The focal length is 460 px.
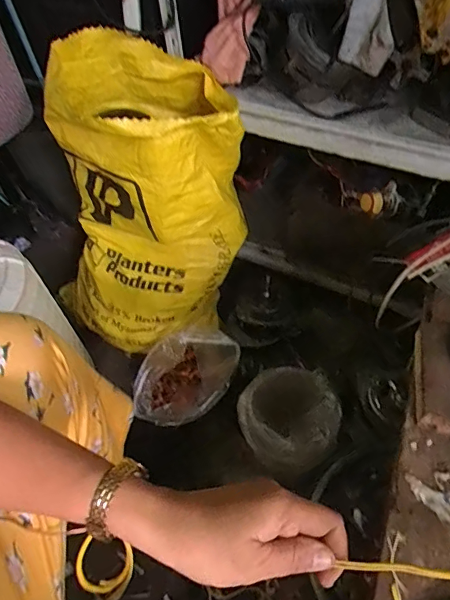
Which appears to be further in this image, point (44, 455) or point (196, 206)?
point (196, 206)

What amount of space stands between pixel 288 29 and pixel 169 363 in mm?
546

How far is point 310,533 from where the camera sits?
0.987 feet

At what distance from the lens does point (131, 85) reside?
0.80 metres

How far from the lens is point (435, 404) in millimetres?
497

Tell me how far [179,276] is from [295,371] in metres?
0.26

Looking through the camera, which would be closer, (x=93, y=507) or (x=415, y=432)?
(x=93, y=507)

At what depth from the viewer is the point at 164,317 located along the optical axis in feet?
2.81

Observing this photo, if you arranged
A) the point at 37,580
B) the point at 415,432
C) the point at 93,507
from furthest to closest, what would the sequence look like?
the point at 415,432 → the point at 37,580 → the point at 93,507

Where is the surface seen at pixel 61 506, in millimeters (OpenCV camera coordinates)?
(-109, 138, 306)

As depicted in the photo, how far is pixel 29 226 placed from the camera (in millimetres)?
1147

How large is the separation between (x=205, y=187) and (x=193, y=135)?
102 millimetres

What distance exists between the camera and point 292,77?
0.72 metres

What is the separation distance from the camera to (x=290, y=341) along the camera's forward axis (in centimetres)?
94.5

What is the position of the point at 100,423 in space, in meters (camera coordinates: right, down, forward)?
(-0.148, 0.147, 0.544)

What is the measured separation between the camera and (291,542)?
0.30 meters

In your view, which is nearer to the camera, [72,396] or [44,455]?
[44,455]

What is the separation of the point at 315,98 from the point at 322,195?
206 millimetres

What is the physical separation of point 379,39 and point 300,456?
605 millimetres

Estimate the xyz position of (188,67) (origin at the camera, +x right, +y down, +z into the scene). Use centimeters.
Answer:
(-5.9, -37.7, 74.1)

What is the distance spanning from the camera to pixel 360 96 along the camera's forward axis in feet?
2.50

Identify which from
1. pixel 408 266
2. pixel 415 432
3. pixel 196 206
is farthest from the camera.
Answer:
pixel 196 206

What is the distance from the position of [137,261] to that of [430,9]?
22.46 inches
